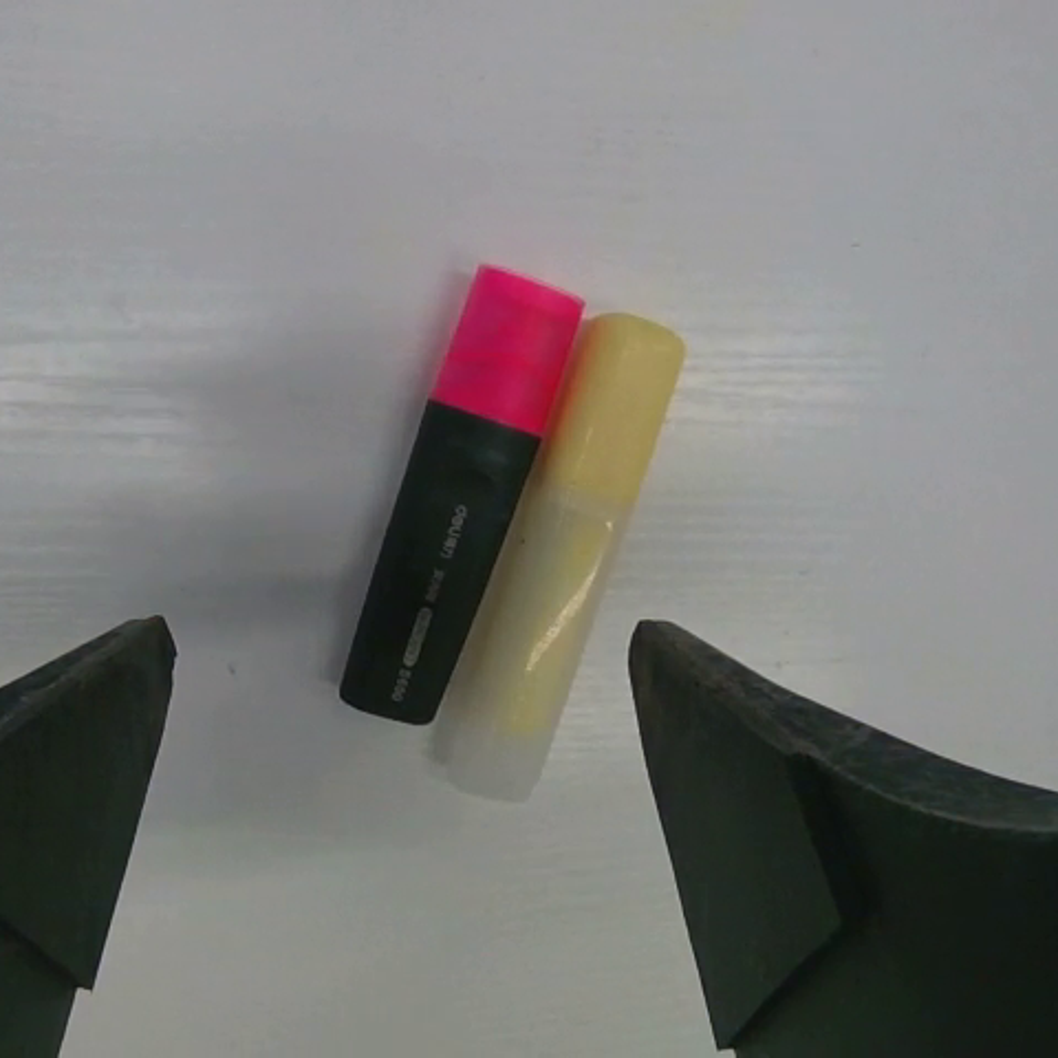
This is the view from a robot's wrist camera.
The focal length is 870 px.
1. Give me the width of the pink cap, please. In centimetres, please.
2.5 centimetres wide.
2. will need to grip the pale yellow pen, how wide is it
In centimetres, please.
About 2.4 centimetres.
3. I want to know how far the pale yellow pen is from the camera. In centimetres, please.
It's 20.2 centimetres away.
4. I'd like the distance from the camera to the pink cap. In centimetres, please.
That's 18.7 centimetres.
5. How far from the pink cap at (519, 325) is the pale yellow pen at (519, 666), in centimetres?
Roughly 7.8 centimetres in a straight line.
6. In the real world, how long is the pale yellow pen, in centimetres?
I'd put the pale yellow pen at 11.8 centimetres.
